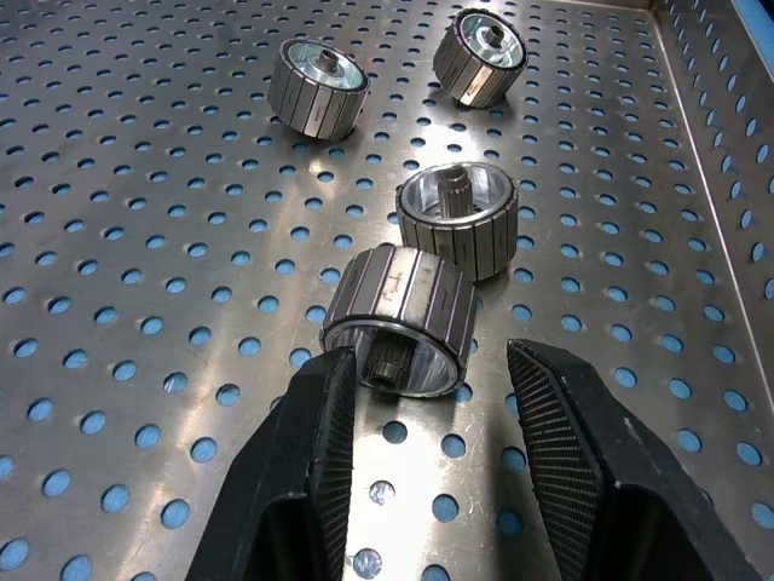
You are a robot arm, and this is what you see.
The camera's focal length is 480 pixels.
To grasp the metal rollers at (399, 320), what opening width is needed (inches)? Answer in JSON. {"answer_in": 1.4}
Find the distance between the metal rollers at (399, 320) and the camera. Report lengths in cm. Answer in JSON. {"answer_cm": 10.3}
